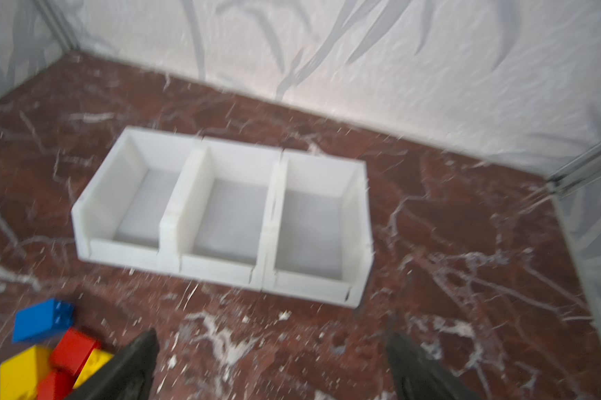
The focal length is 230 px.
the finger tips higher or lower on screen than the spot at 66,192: Lower.
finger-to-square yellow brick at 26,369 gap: 12.4 inches.
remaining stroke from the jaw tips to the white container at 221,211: 10.7 inches.
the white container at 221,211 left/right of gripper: Left.
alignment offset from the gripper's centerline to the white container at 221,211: Left by 2.9 inches, down by 3.4 inches.
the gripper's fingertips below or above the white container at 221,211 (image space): Below.
